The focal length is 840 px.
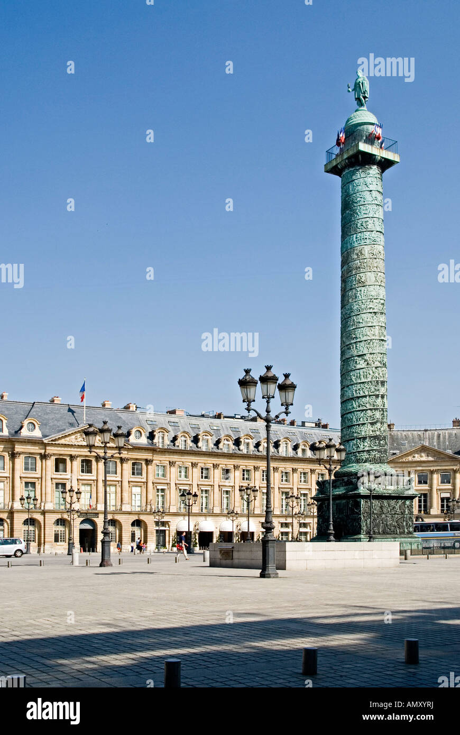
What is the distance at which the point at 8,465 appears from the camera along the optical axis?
228ft

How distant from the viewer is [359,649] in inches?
372

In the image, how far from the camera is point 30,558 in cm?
5125

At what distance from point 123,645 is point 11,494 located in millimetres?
62424

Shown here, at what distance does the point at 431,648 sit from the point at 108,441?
819 inches

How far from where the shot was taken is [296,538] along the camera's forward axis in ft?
261

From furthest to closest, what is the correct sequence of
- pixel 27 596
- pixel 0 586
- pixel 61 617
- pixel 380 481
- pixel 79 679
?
pixel 380 481 → pixel 0 586 → pixel 27 596 → pixel 61 617 → pixel 79 679

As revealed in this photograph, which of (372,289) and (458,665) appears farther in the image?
(372,289)

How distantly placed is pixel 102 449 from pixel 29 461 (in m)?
6.84

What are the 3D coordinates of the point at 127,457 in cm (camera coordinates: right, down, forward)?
(-919, 810, 7525)

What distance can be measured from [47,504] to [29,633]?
61.4 metres

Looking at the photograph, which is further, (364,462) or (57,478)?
(57,478)

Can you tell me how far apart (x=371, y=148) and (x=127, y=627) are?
3438cm

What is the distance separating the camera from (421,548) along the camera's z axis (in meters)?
39.3

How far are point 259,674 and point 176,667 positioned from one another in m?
1.77

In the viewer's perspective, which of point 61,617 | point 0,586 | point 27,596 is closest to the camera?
point 61,617

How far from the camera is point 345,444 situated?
130 feet

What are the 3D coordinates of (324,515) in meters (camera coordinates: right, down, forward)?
(4.60, 7.23, 40.84)

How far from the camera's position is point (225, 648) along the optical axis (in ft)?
31.3

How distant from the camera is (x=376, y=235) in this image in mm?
39875

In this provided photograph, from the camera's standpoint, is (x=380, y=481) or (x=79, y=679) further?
(x=380, y=481)
